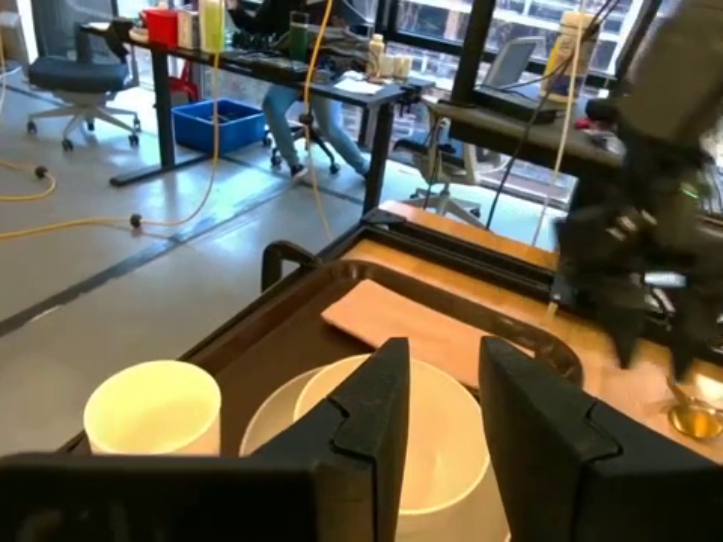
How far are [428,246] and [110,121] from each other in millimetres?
3050

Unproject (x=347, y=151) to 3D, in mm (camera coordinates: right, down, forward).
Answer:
(-82, -715, 2928)

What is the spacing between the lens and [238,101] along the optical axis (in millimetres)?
3600

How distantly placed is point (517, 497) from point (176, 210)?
2642mm

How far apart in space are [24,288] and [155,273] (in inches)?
17.64

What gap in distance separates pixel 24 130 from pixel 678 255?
369.0 cm

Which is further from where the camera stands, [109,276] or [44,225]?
[44,225]

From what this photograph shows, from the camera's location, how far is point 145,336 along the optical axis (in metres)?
1.721

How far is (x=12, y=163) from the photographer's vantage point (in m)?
2.692

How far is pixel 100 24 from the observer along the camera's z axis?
7.497 feet

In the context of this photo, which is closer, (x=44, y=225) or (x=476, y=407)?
(x=476, y=407)

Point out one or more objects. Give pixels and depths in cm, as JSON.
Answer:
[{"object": "napkin", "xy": [410, 319], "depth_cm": 60.5}]

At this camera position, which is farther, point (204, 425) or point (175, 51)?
point (175, 51)

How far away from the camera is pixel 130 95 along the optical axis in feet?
11.574

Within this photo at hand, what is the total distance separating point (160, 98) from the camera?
2749 millimetres

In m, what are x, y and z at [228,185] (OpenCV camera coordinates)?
(-0.762, -0.488, 2.841)

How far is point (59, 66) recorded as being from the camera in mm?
2969

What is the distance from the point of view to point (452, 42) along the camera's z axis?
3105 mm
